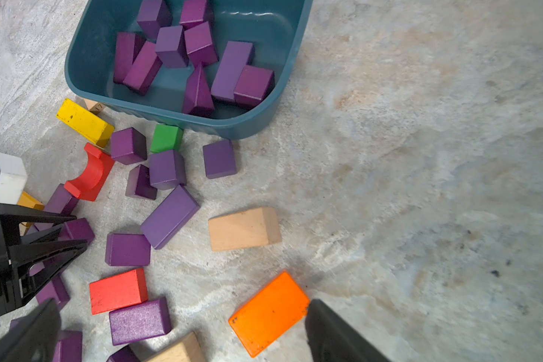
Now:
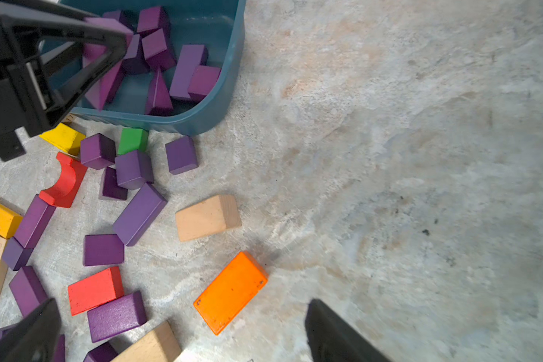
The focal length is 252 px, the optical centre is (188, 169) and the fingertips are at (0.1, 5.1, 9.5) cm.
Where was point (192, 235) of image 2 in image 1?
[227, 246]
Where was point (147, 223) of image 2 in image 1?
[178, 228]
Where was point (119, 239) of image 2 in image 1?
[146, 240]
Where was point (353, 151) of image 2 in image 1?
[415, 174]
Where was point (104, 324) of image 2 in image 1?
[126, 328]
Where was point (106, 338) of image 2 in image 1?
[127, 342]
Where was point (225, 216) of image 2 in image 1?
[267, 231]
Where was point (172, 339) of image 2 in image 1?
[199, 353]
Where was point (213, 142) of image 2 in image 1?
[254, 148]
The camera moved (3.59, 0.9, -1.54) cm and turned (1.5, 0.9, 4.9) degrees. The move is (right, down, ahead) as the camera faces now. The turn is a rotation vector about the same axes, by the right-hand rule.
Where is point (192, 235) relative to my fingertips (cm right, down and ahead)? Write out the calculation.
Same point in image 1: (227, 246)
Lens distortion: small
Without the rotation = (227, 246) rotated by (-1.5, -0.9, -4.9) degrees = (230, 250)
Parallax in x = 230 - 192 = 38 px
Pixels from centre = 230 - 188 = 42 px
Depth = (focal length · move right - pixels from centre · move ahead) / parallax = (252 · 3.59 - 42 · (-1.54)) / 38 = (904.68 - (-64.68)) / 38 = 969.36 / 38 = 25.5 cm
Right of the camera ≈ 0.4 cm
Down from the camera ≈ 6.2 cm
From the fingertips = (right, down, depth) - fingertips = (0.4, 6.2, 25.5) - (0.1, 5.1, 9.5) = (0.3, 1.1, 16.0) cm
Between the fingers? no
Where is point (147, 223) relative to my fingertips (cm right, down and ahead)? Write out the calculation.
Same point in image 1: (178, 228)
Lens distortion: small
Without the rotation = (178, 228) rotated by (-1.5, -0.9, -4.9) degrees = (179, 236)
Parallax in x = 179 - 147 = 32 px
Pixels from centre = 179 - 188 = -9 px
Depth = (focal length · move right - pixels from centre · move ahead) / parallax = (252 · 3.59 - (-9) · (-1.54)) / 32 = (904.68 - 13.86) / 32 = 890.82 / 32 = 27.8 cm
Right of the camera ≈ -4.5 cm
Down from the camera ≈ 5.6 cm
From the fingertips = (right, down, depth) - fingertips = (-4.5, 5.6, 27.8) - (0.1, 5.1, 9.5) = (-4.6, 0.5, 18.3) cm
Between the fingers? no
